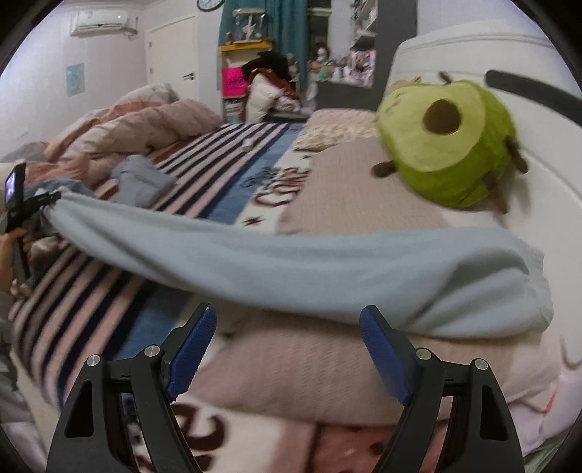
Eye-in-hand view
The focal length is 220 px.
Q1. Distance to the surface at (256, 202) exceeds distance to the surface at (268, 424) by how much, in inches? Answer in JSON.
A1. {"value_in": 12.7}

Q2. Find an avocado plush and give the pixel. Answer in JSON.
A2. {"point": [447, 142]}

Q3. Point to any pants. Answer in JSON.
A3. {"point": [327, 269]}

